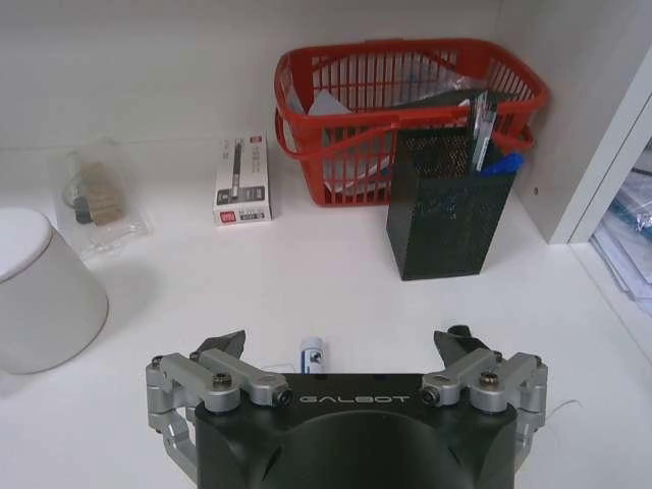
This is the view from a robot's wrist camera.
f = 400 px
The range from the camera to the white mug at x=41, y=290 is 0.271 m.
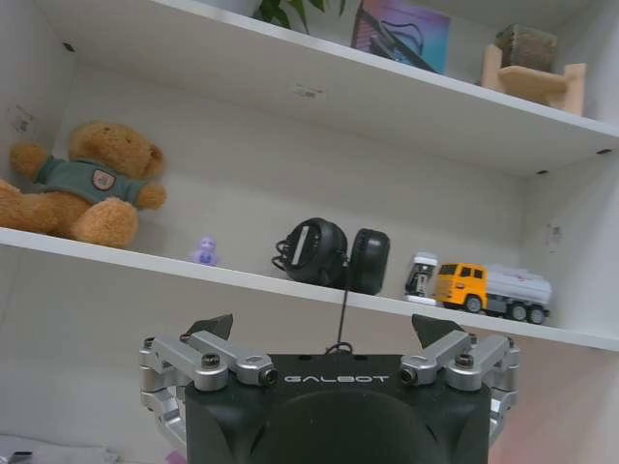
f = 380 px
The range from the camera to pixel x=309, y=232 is 0.544 m.
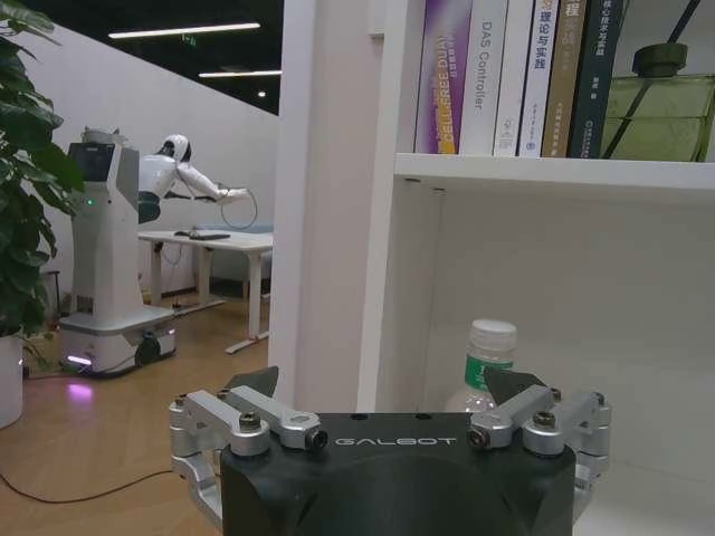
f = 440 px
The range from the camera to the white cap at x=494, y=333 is 0.378 m.
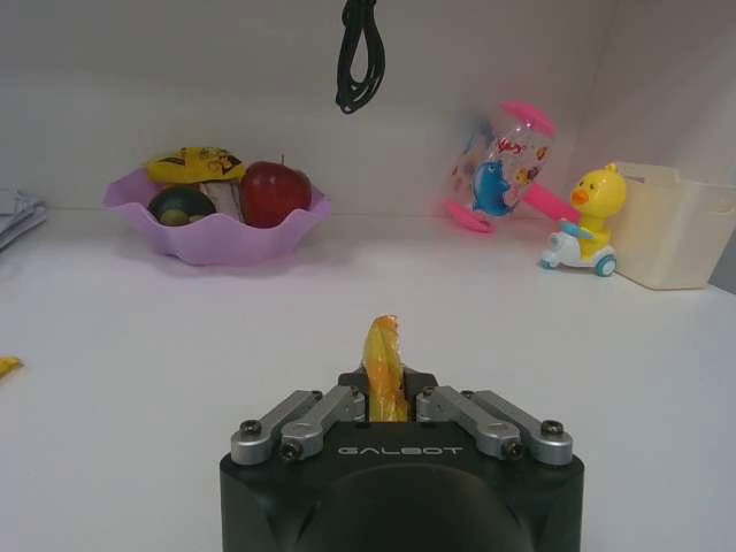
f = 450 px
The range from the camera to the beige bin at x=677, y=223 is 0.468 m.
